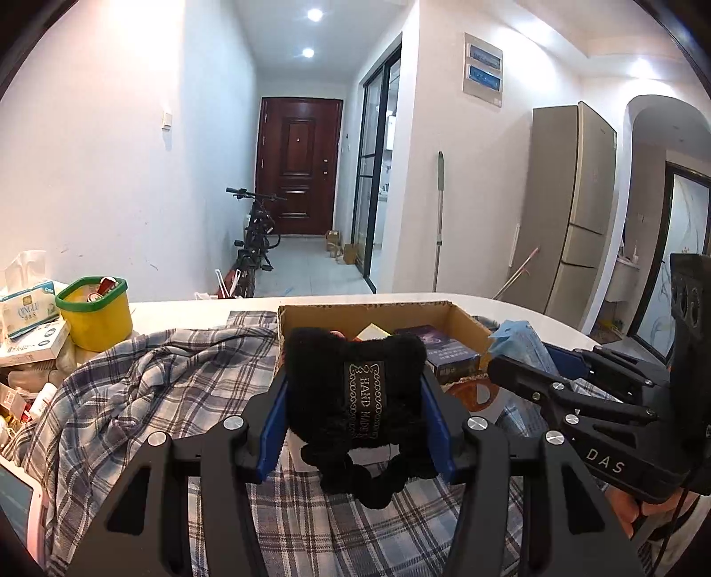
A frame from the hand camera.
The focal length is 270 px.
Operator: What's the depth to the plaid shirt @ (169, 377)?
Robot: 0.264 metres
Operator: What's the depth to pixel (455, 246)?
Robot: 1.658 metres
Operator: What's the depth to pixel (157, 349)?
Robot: 0.264 metres
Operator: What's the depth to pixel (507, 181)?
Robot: 1.532 metres
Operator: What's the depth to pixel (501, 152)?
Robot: 1.431 metres
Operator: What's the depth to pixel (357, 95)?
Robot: 2.638 metres
